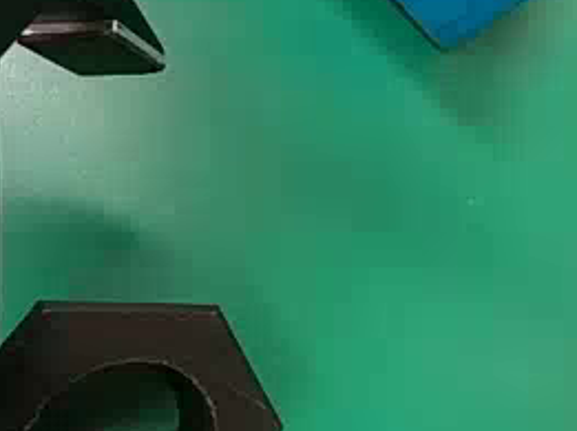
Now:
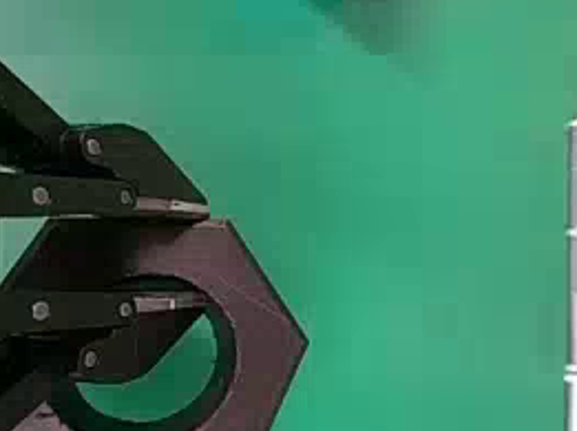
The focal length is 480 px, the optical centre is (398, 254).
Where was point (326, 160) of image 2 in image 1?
[383, 260]
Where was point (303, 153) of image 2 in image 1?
[356, 252]
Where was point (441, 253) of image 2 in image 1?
[512, 378]
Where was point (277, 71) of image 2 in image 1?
[340, 149]
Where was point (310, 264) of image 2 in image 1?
[342, 395]
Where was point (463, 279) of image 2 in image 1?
[535, 413]
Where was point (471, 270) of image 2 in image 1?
[548, 401]
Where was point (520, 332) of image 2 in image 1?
out of view
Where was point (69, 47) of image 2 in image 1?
[82, 119]
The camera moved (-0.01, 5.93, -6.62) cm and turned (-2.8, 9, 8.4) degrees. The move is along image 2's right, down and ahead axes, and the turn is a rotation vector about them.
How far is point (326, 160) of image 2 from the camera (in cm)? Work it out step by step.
In image 1: (383, 260)
Lens distortion: small
Corrected for the turn = (383, 260) rotated by (2.8, -9, -8.4) degrees = (306, 244)
Parallax in y = 244 - 160 = 84 px
Pixels from centre = 244 - 254 = -10 px
Depth = (focal length × move down - pixels from centre × move ahead) / parallax = (480 × 5.93 - (-10) × (-6.62)) / 84 = (2846.4 - 66.2) / 84 = 2780.2 / 84 = 33.1 cm
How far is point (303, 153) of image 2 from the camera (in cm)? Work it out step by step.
In image 1: (356, 252)
Lens distortion: small
Corrected for the turn = (356, 252) rotated by (2.8, -9, -8.4) degrees = (277, 240)
Parallax in y = 240 - 153 = 87 px
Pixels from centre = 240 - 254 = -14 px
Depth = (focal length × move down - pixels from centre × move ahead) / parallax = (480 × 5.93 - (-14) × (-6.62)) / 87 = (2846.4 - 92.68) / 87 = 2753.72 / 87 = 31.7 cm
